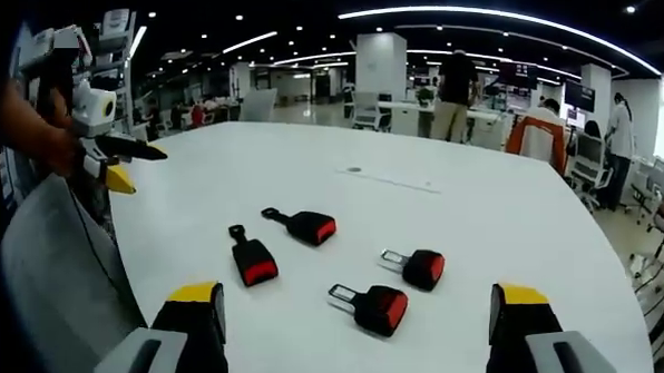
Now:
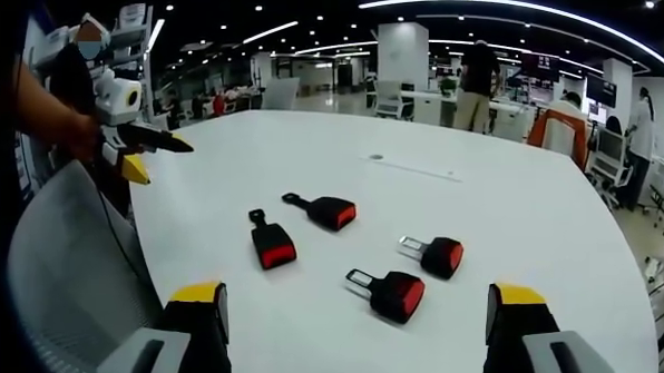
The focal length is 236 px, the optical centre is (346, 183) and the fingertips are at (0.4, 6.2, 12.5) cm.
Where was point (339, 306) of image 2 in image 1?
[323, 321]
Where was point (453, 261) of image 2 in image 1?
[435, 272]
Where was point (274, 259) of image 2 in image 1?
[256, 276]
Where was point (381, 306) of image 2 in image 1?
[365, 320]
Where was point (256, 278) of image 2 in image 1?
[239, 295]
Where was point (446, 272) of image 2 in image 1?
[428, 284]
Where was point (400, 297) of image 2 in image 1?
[384, 311]
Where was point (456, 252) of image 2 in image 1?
[437, 263]
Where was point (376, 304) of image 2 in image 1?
[360, 318]
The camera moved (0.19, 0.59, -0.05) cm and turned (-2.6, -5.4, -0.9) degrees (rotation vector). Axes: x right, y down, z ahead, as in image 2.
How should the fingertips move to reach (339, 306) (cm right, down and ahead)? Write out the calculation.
Match in image 1: (323, 321)
Lens distortion: too large to triangulate
Depth ≈ 23.6 cm
Right of the camera ≈ -0.8 cm
Down from the camera ≈ 13.8 cm
From the fingertips = (right, down, depth) - fingertips = (-0.8, 13.8, 23.6) - (0.4, 6.2, 12.5) = (-1.2, 7.6, 11.1) cm
Between the fingers? no
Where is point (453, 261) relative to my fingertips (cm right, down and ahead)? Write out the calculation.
Match in image 1: (435, 272)
Lens distortion: too large to triangulate
Depth ≈ 26.5 cm
Right of the camera ≈ 13.6 cm
Down from the camera ≈ 9.9 cm
From the fingertips = (right, down, depth) - fingertips = (13.6, 9.9, 26.5) - (0.4, 6.2, 12.5) = (13.2, 3.7, 14.0) cm
Between the fingers? no
